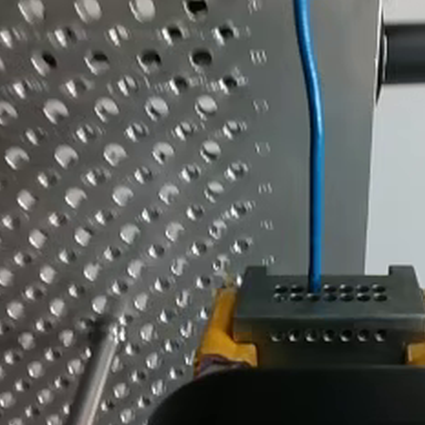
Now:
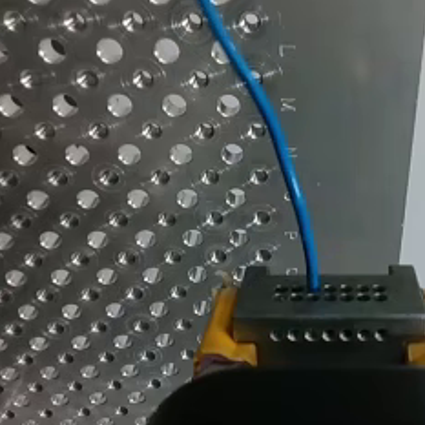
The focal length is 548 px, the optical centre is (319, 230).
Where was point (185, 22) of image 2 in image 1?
hidden
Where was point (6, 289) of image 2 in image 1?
out of view
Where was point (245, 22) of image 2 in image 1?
hidden
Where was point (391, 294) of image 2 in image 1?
on the gripper
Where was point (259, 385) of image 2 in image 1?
on the gripper
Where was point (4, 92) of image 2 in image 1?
out of view
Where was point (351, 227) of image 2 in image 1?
out of view
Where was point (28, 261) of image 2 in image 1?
out of view
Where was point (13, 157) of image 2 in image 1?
out of view
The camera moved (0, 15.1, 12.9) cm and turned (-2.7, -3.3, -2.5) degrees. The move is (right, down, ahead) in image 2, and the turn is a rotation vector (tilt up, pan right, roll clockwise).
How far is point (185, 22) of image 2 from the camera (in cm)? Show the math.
In image 1: hidden, so can't triangulate
Depth by eye ≈ 19.1 cm
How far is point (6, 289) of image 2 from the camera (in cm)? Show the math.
In image 1: out of view, so can't triangulate
Depth by eye ≈ 24.9 cm
